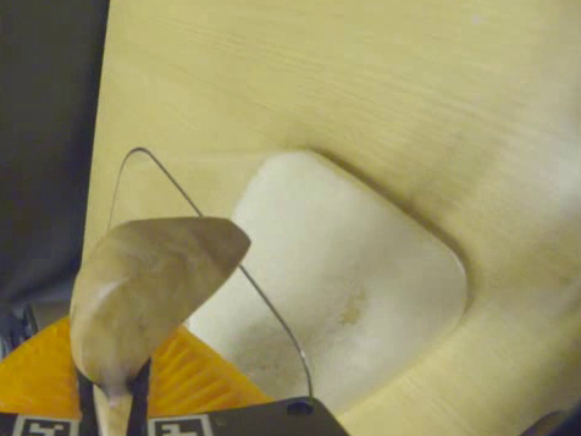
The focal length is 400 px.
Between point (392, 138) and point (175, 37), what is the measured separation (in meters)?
0.285

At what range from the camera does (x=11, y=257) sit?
0.686 metres

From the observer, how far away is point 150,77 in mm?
436

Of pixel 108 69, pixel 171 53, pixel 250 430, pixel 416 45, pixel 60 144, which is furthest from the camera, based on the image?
pixel 60 144

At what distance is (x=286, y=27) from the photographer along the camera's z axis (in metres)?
0.284

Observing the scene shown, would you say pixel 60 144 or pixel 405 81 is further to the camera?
pixel 60 144

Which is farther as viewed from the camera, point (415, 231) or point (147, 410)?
point (415, 231)

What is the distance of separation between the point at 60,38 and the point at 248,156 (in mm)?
389

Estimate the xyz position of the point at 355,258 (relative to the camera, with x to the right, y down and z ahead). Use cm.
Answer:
(4.3, 2.8, 25.0)

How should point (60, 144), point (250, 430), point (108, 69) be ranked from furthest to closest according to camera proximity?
point (60, 144) > point (108, 69) > point (250, 430)

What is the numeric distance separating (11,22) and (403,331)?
60.5 cm

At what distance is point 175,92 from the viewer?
406mm

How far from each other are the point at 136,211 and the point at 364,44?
39.7 centimetres

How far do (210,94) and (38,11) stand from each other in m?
0.325

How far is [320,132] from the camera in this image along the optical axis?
0.288 metres

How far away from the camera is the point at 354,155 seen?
10.66 inches

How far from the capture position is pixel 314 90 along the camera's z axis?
283mm

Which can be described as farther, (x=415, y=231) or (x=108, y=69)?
(x=108, y=69)

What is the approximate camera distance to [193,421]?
7.9 centimetres

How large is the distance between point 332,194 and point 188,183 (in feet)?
0.689

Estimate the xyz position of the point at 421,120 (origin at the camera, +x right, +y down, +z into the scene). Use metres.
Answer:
(0.085, -0.060, 0.230)

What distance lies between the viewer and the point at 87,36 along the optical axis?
487 millimetres

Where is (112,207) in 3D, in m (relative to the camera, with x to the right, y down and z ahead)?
(-0.276, -0.018, 0.583)
